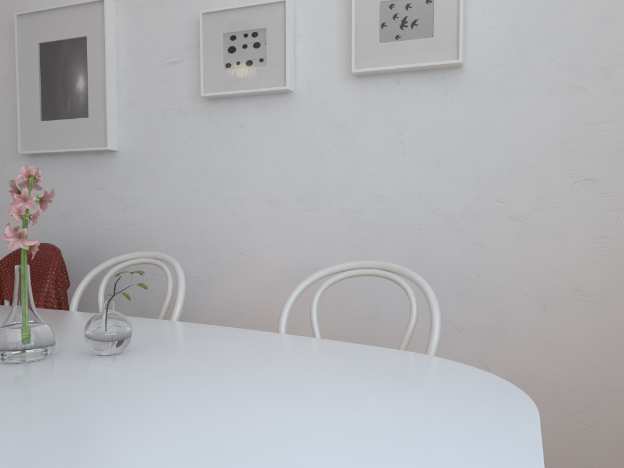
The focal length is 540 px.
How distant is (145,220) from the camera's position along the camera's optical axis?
1916 millimetres

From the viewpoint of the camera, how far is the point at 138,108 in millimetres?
1903

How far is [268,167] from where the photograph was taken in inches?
68.3

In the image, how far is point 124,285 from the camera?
1.97 meters

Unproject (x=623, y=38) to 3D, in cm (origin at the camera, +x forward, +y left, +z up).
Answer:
(136, -79, 52)

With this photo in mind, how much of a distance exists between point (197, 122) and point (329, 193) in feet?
1.75

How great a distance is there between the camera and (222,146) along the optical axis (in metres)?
1.79

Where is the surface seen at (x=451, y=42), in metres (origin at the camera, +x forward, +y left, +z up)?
(1.47, -0.38, 0.55)

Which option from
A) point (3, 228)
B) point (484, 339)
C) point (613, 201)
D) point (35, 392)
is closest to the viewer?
point (35, 392)

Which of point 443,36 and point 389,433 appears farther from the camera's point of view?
point 443,36

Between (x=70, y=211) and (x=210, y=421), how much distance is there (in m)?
1.60

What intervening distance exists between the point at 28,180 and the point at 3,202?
1372 mm

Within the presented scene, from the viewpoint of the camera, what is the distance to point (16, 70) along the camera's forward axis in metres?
2.03

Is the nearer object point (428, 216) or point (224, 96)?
point (428, 216)

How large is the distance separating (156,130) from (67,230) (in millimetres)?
545

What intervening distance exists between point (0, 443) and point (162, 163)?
1.38 meters

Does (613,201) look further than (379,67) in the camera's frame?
No

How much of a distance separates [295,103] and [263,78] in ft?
0.41

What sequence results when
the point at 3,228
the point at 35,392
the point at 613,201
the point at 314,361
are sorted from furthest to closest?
the point at 3,228 → the point at 613,201 → the point at 314,361 → the point at 35,392

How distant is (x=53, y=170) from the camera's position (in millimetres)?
2059

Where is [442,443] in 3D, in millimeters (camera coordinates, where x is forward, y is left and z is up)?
(615, -148, -228)

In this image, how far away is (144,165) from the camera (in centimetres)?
191

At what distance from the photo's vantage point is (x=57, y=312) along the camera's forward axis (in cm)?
141
